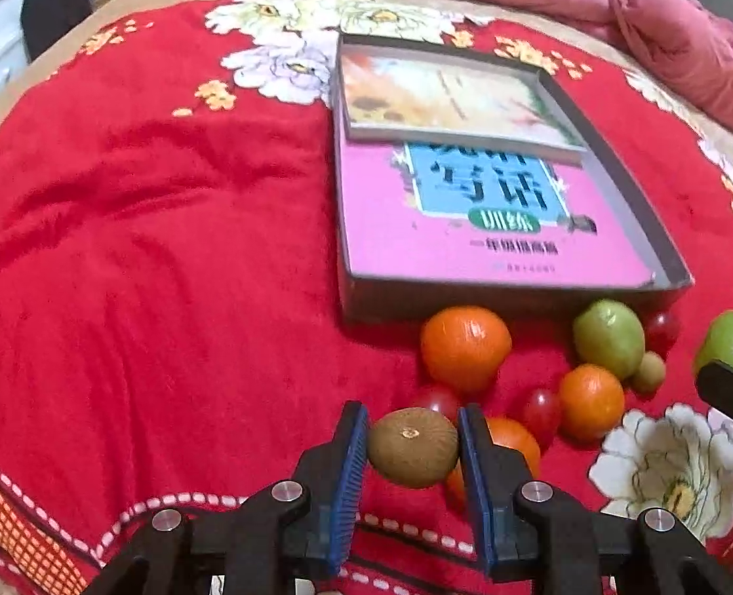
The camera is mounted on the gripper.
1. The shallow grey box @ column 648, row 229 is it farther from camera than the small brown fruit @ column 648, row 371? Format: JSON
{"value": true}
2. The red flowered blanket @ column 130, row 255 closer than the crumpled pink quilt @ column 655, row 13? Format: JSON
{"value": true}
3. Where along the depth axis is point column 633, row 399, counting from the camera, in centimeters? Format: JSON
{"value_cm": 19.2}
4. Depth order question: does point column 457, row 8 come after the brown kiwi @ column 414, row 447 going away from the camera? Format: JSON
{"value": true}
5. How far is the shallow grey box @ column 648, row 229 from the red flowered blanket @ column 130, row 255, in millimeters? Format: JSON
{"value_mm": 343}
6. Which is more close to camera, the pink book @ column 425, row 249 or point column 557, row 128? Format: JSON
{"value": "pink book @ column 425, row 249"}
